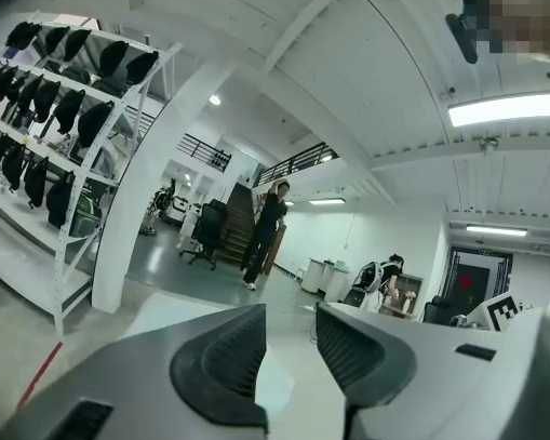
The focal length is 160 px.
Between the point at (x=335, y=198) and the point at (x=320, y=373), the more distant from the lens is the point at (x=335, y=198).
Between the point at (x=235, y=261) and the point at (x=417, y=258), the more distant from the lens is the point at (x=235, y=261).
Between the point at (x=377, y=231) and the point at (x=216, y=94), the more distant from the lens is the point at (x=216, y=94).
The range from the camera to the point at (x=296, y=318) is 1.99 metres.
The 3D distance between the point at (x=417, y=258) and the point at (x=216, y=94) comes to 8.39 metres.
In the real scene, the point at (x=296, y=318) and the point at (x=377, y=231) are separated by 2.47 metres, point to point.
